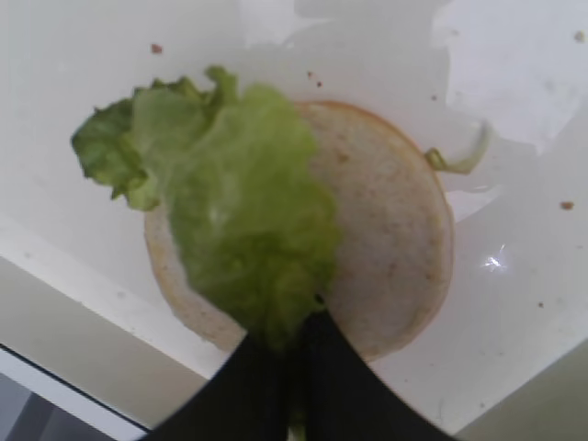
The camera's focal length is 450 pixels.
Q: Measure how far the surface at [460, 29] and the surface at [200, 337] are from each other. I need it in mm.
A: 133 mm
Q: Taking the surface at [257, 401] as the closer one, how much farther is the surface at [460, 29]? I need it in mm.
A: 41 mm
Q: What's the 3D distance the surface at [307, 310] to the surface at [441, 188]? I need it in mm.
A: 51 mm
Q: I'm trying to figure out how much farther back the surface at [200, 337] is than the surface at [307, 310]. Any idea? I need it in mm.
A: 65 mm
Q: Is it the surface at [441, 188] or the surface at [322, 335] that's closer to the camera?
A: the surface at [322, 335]
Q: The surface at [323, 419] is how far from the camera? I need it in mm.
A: 69 mm
